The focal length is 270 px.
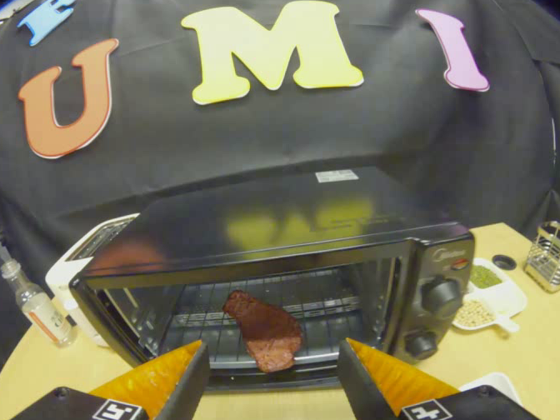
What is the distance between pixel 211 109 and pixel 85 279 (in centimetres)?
46.5

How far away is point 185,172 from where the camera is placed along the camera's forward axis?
0.55 m

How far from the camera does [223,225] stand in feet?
0.73

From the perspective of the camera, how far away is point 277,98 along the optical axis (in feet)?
1.71

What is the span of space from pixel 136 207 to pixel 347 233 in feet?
1.78

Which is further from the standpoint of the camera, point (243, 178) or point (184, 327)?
point (243, 178)

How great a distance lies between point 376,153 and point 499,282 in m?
0.39

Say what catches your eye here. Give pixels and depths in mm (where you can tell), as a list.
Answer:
- small clear bottle (39, 309)
- white divided dish (490, 291): 285 mm
- small wire basket (550, 255)
- wire rack (327, 326)
- white slot toaster (85, 259)
- toaster oven (277, 271): 163 mm

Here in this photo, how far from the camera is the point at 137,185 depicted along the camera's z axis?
1.809 feet

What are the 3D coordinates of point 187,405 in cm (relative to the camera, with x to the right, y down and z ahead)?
(-4.1, 9.5, 8.0)

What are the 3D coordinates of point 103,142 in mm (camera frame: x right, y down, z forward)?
(-410, -199, 514)

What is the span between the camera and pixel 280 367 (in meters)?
0.21

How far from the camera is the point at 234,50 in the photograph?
482 millimetres

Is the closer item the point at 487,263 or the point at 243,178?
the point at 487,263

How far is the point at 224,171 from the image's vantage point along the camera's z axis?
0.56 metres

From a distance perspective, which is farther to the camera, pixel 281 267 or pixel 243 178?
pixel 243 178

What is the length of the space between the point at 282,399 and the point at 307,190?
25.8cm

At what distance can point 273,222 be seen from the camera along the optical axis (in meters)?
0.21
